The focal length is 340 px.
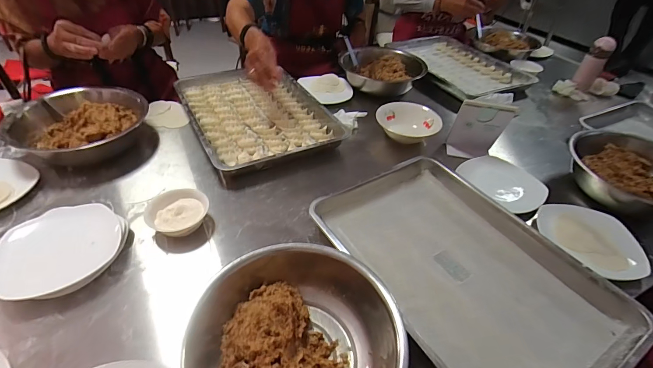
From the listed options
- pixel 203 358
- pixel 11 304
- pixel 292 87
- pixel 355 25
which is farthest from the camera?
pixel 355 25

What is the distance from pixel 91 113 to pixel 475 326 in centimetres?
87.4

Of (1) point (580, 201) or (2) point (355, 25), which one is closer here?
(1) point (580, 201)

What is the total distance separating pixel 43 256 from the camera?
546 mm

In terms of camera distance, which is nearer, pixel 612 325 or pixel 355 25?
pixel 612 325

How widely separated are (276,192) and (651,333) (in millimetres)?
658

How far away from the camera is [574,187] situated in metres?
0.79

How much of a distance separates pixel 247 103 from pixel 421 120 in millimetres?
492

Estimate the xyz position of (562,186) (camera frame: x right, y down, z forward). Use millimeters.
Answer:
(570, 7, 819)

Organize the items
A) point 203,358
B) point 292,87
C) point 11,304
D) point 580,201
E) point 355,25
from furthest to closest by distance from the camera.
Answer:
point 355,25, point 292,87, point 580,201, point 11,304, point 203,358

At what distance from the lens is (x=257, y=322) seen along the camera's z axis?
0.43 metres

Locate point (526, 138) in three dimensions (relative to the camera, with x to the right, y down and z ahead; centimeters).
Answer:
(59.5, -13.6, 101.0)

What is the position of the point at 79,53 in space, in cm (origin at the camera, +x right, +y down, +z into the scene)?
(-59.0, -31.1, 81.0)

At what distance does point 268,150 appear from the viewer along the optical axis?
807mm

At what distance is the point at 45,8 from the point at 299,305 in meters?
1.03

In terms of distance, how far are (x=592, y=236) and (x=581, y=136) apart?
0.28 metres

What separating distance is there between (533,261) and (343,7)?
104.9 cm

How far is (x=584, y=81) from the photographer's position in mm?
1128

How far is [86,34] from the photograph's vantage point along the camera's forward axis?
815mm

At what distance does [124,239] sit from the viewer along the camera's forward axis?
592mm

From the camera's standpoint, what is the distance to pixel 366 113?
0.95 meters

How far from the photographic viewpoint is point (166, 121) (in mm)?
906

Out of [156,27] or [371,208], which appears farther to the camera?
[156,27]
